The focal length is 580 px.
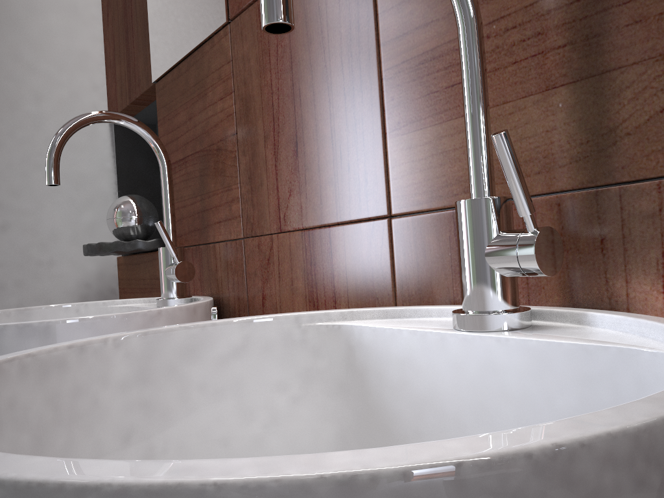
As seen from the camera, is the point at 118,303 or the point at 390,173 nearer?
the point at 390,173

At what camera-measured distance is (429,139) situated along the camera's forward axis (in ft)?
1.75

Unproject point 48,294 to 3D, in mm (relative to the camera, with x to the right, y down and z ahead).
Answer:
(-617, 98, 1252)

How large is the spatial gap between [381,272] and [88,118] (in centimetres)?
54

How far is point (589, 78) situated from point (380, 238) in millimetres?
254

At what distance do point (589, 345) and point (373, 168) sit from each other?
0.32 metres

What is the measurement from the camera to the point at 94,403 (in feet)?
1.39

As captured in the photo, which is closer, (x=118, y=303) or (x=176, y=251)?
(x=176, y=251)

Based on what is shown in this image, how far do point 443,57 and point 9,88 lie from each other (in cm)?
108

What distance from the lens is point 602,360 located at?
0.33 meters

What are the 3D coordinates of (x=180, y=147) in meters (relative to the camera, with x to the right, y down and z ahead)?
(-0.27, -0.18, 1.01)

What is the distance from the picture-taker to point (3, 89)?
1.22m

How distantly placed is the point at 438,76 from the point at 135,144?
104cm

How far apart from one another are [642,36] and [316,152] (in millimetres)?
377

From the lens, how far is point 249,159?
0.81 meters

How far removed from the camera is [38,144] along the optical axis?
1257mm

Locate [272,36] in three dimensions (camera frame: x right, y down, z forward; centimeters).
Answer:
(-8, -28, 75)

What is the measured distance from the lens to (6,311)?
954 mm

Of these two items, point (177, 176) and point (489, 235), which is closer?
point (489, 235)

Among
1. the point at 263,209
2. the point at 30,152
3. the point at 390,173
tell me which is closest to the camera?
the point at 390,173

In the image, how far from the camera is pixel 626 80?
0.39 meters

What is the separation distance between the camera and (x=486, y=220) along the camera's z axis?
0.41 metres

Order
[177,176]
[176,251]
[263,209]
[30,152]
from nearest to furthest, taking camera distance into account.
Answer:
1. [263,209]
2. [176,251]
3. [177,176]
4. [30,152]
